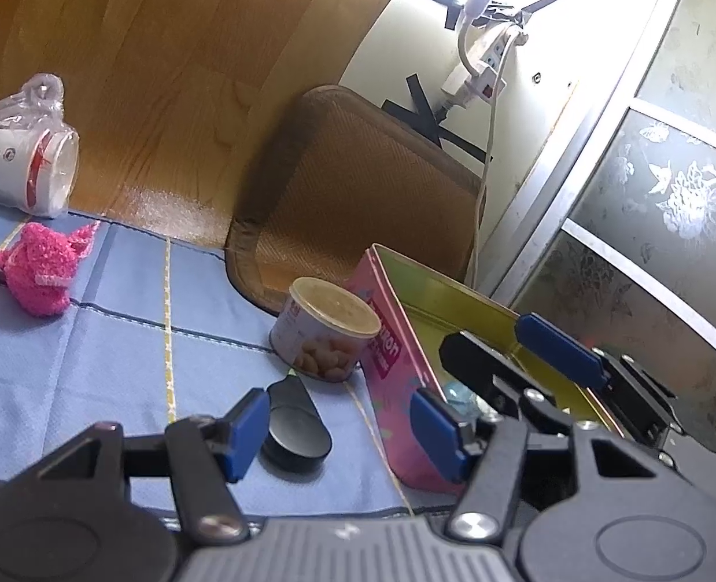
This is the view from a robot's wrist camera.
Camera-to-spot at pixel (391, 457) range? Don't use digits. three hundred two millimetres
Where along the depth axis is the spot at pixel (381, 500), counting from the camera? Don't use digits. two hundred sixty-five millimetres
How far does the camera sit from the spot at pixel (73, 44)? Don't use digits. three hundred thirty-six millimetres
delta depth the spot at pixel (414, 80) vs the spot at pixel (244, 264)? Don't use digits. seventy-three millimetres
